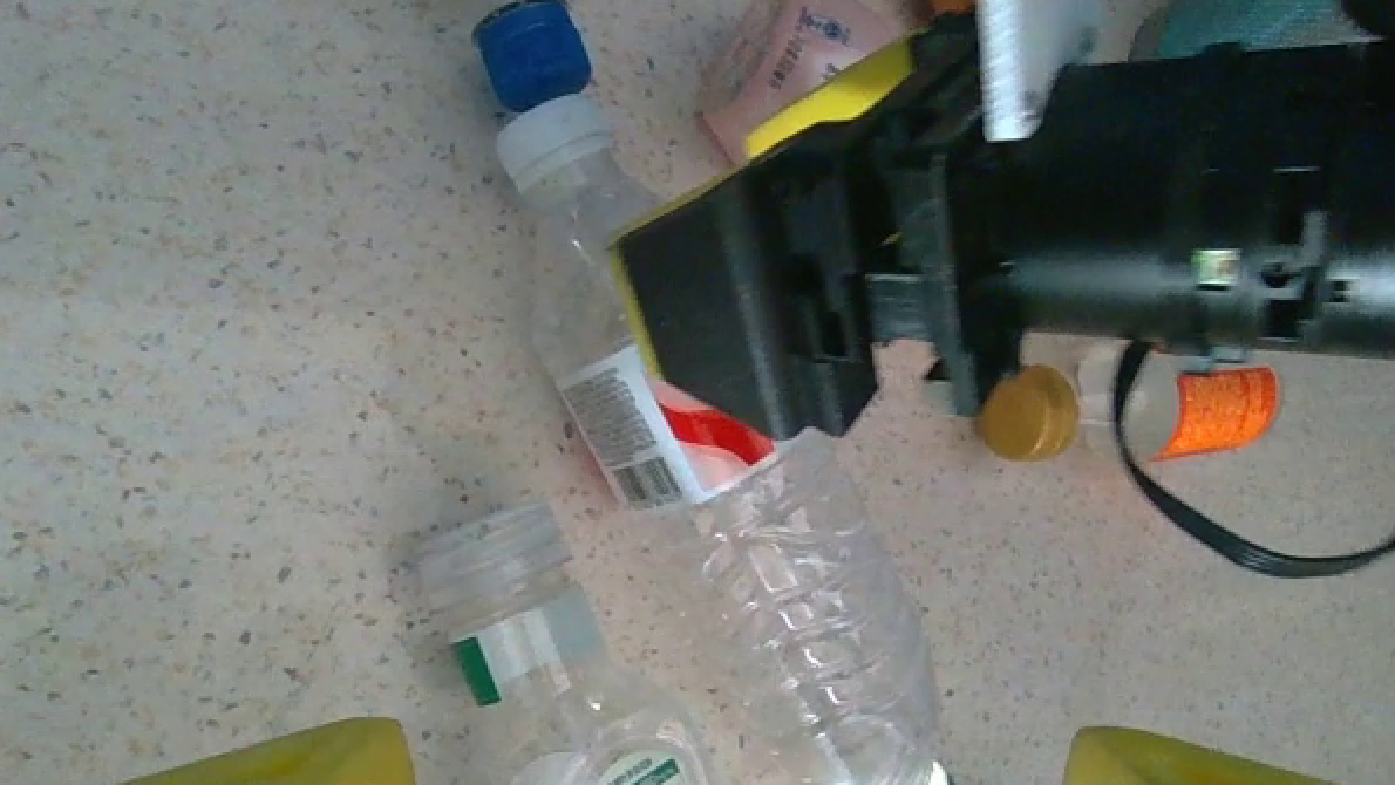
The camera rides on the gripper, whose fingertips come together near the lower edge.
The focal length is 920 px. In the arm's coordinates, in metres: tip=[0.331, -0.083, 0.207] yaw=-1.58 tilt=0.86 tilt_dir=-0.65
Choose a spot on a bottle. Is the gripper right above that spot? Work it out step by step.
Bottle: at (594, 760)
Spot straight below the gripper: (340, 664)
Gap right in the picture ≈ 0.051 m
Gap up in the picture ≈ -0.023 m
Picture right, in the arm's axes = (cos(yaw), sin(yaw)) = (cos(-1.58), sin(-1.58)) = (-0.009, -1.000)
Picture up, in the arm's axes = (-sin(yaw), cos(yaw)) = (1.000, -0.009)
Move = gap right × picture right + gap up × picture up = 0.051 × (-0.009, -1.000) + (-0.023) × (1.000, -0.009) = (-0.023, -0.051) m
Goal = tip + move = (0.331, -0.083) + (-0.023, -0.051) = (0.308, -0.134) m
Distance to move = √((-0.023)² + (-0.051)²) = 0.056 m
Lined up (within 0.02 m)? 0.056 ≥ 0.02, so no
